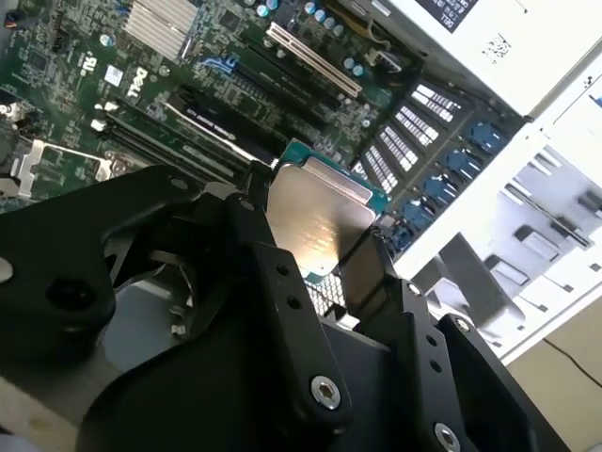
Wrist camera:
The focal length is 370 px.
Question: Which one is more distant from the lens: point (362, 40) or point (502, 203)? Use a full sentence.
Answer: Of point (362, 40) and point (502, 203), the more distant from the viewpoint is point (502, 203).

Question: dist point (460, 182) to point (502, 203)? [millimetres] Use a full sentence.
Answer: The direct distance between point (460, 182) and point (502, 203) works out to 210mm.

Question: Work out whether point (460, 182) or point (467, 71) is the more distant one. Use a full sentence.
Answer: Out of point (460, 182) and point (467, 71), the one further from the camera is point (460, 182).

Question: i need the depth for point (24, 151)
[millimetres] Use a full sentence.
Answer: From the viewpoint of this photo, point (24, 151) is 334mm away.

